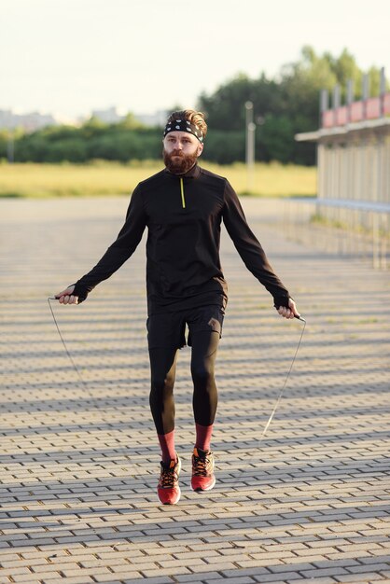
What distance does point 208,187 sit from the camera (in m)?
5.82

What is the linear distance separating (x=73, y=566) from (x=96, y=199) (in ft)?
192

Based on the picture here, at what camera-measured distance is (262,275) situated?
236 inches

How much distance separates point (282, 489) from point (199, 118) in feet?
5.81

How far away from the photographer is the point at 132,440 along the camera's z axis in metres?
7.25

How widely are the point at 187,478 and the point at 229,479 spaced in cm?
22

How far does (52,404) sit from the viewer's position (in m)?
8.42

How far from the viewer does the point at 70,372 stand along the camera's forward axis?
32.5 ft

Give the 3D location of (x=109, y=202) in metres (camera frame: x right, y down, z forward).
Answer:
(-3.75, -3.92, 56.62)

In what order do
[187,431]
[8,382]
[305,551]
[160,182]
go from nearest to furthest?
[305,551], [160,182], [187,431], [8,382]

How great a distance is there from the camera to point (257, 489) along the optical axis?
604 cm

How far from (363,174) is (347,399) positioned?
24994 mm

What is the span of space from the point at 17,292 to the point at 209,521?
11.9m

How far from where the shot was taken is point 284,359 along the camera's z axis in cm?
1062

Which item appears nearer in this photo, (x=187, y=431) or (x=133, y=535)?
(x=133, y=535)

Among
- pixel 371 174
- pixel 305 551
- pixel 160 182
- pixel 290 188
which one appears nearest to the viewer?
pixel 305 551

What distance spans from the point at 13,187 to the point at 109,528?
6565 centimetres

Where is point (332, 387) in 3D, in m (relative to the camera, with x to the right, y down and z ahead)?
(0.98, 0.68, 9.15)

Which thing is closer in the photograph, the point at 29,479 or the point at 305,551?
the point at 305,551

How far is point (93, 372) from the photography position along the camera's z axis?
988 cm

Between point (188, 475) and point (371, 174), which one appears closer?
point (188, 475)

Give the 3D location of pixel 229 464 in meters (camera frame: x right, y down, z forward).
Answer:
(0.18, 0.88, 6.62)

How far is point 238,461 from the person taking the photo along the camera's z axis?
6.69 m
